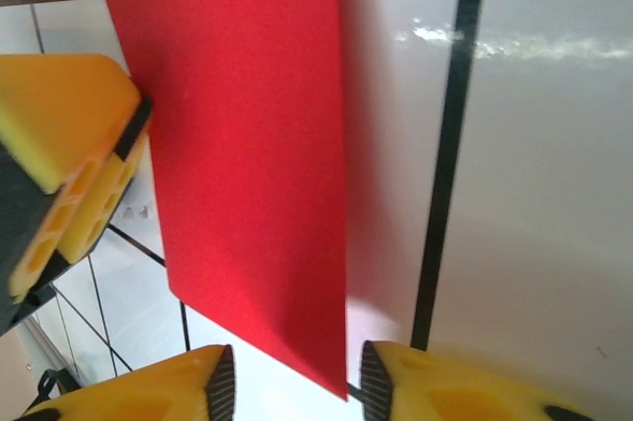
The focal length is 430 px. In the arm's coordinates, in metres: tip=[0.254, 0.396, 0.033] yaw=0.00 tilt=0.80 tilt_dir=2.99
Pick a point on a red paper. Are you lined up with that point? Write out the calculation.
Red paper: at (228, 30)
Spot straight below the gripper: (337, 336)
Gap right in the image ≈ -0.030 m
Gap up in the image ≈ 0.069 m
Image right, in the arm's axes = (cos(yaw), sin(yaw)) = (cos(0.00), sin(0.00)) = (1.000, 0.000)
Image up, in the arm's axes = (-sin(yaw), cos(yaw)) = (0.000, 1.000)
Move = gap right · image right + gap up · image up = -0.030 · (1.000, 0.000) + 0.069 · (0.000, 1.000) = (-0.030, 0.069) m
Goal = tip + move = (0.254, 0.396) + (-0.030, 0.069) = (0.224, 0.465) m
Length of the move = √((-0.030)² + 0.069²) = 0.075 m
Lined up (within 0.02 m)? 0.075 ≥ 0.02, so no
